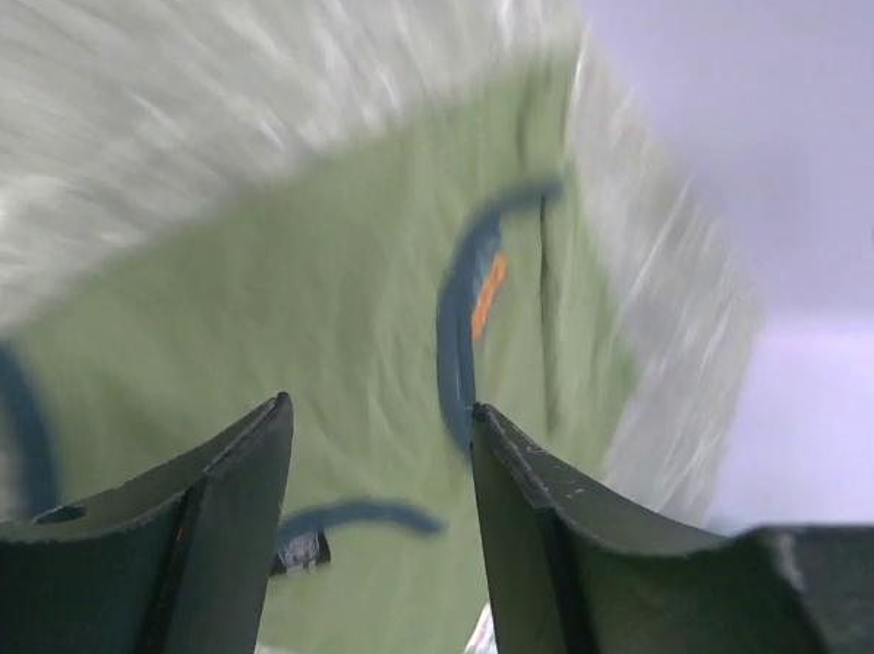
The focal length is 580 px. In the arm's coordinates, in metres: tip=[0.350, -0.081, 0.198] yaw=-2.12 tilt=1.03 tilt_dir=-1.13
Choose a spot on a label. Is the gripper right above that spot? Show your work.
Label: at (482, 647)
Going straight down, the gripper lands at: (147, 356)
Gap right in the image ≈ 0.267 m
Gap up in the image ≈ -0.267 m
Image right, in the arm's axes = (cos(yaw), sin(yaw)) = (cos(-2.12), sin(-2.12)) = (-0.522, -0.853)
Image up, in the arm's axes = (-sin(yaw), cos(yaw)) = (0.853, -0.522)
Move = gap right × image right + gap up × image up = 0.267 × (-0.522, -0.853) + (-0.267) × (0.853, -0.522) = (-0.367, -0.088) m
Target = tip + move = (0.350, -0.081) + (-0.367, -0.088) = (-0.017, -0.169) m
Distance to move = √((-0.367)² + (-0.088)²) = 0.377 m
Lined up (within 0.02 m)? 0.377 ≥ 0.02, so no
